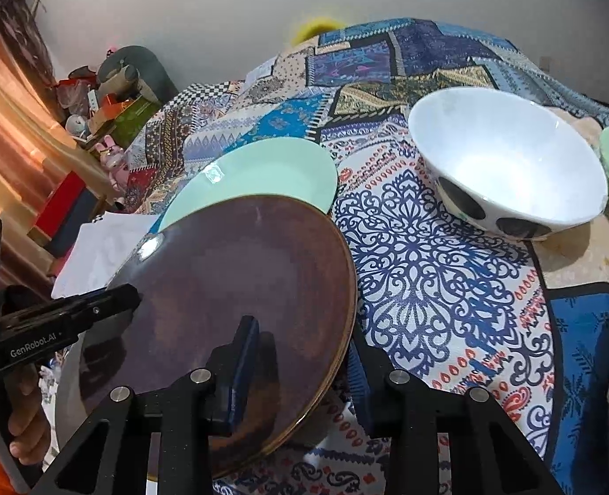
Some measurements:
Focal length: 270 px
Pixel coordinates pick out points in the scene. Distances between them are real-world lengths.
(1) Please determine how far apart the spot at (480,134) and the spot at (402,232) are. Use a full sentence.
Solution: The direct distance between the spot at (480,134) and the spot at (402,232) works out to 12 cm.
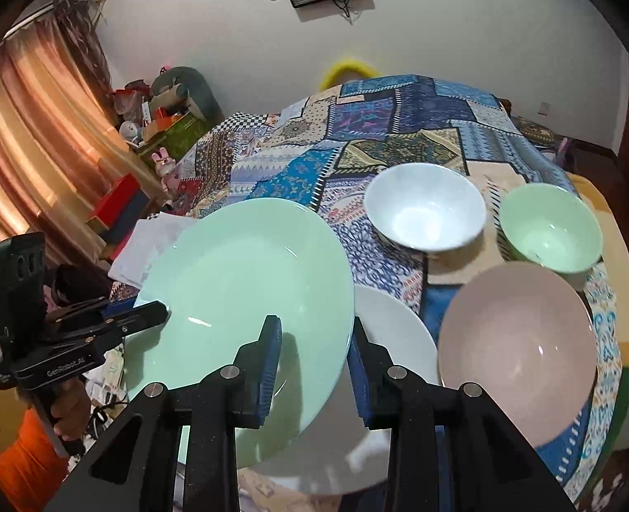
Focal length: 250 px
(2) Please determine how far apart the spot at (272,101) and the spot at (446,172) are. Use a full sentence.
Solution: The direct distance between the spot at (272,101) and the spot at (446,172) works out to 152 cm.
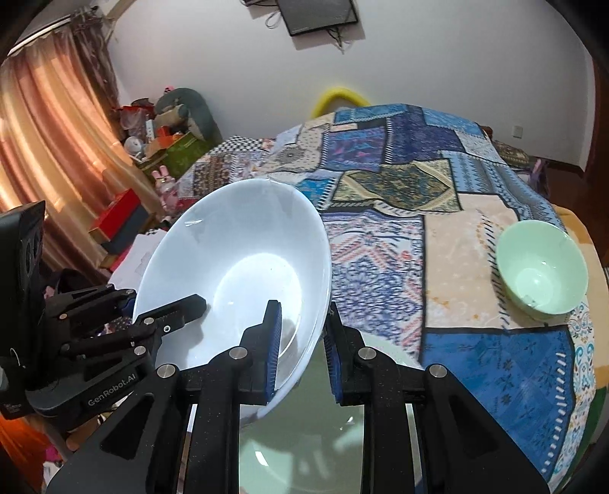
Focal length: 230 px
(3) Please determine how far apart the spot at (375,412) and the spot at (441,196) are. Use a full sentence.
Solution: The direct distance between the spot at (375,412) and the spot at (441,196) works out to 44 cm.
